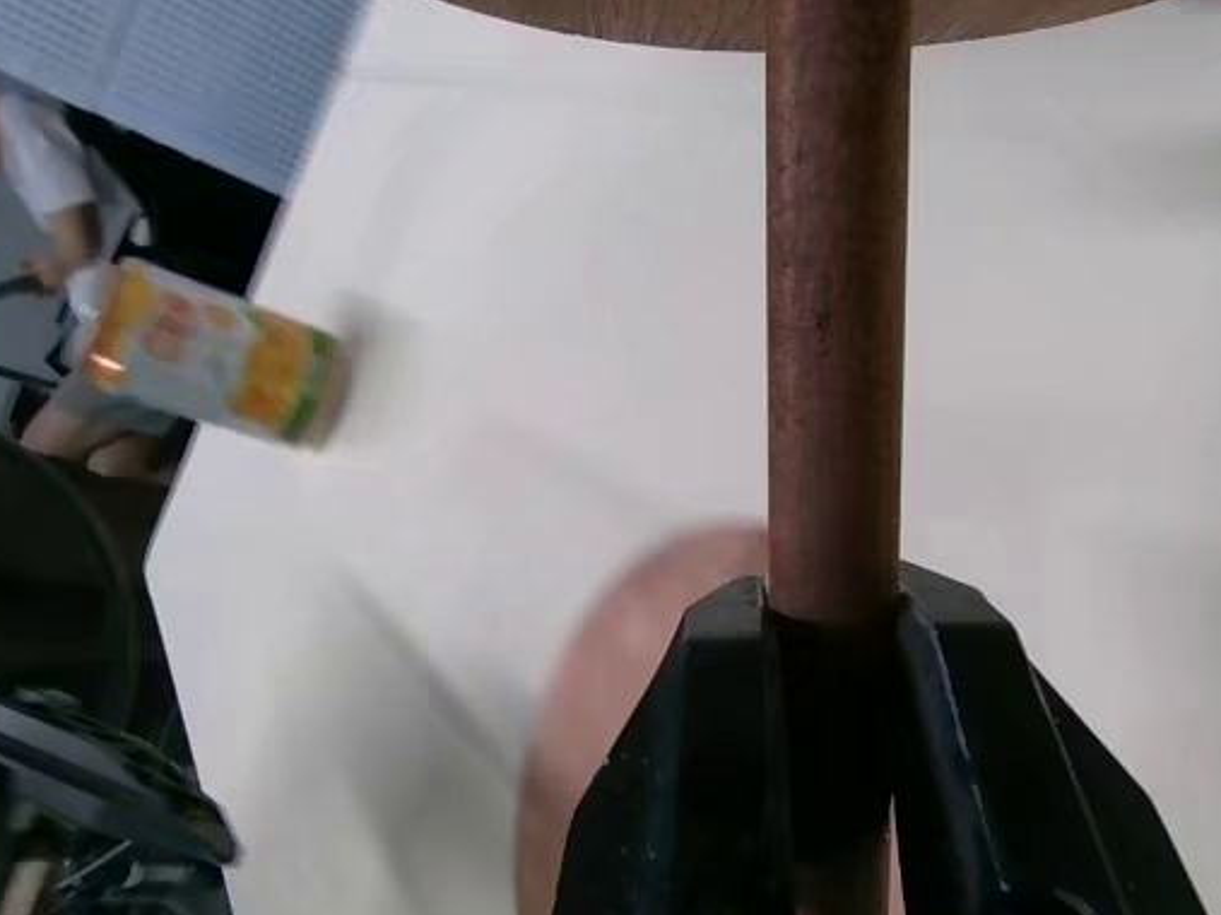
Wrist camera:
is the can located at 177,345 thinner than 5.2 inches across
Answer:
yes
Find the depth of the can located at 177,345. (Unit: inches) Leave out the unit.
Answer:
17.4
